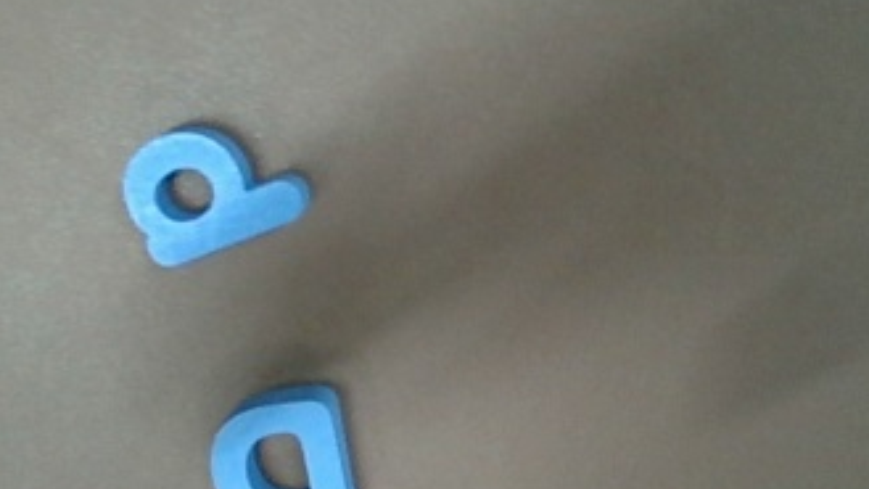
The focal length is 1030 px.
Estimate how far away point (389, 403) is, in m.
0.217
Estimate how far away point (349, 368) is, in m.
0.216
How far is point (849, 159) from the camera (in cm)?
19.0
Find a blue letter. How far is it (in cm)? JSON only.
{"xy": [305, 411], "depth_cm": 21.2}
